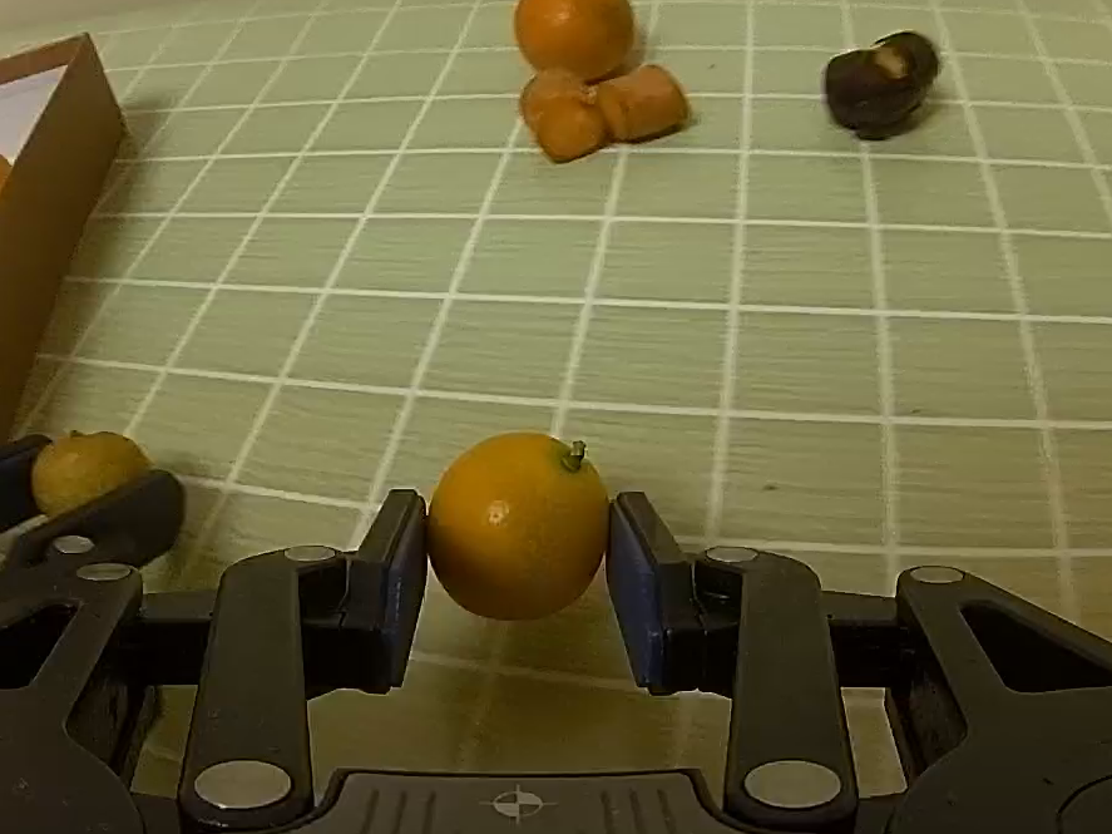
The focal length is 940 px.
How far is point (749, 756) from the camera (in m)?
0.062
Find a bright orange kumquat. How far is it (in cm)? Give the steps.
Position in the image: (517, 527)
Edges: (518, 432), (518, 621)
Apparent size = 621 − 432 = 189 px
Physical size ≈ 2.8 cm
Depth = focal length × physical size ÷ apparent size = 940 × 2.8 ÷ 189 = 13.9 cm
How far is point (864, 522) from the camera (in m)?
0.181
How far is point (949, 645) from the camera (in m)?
0.074
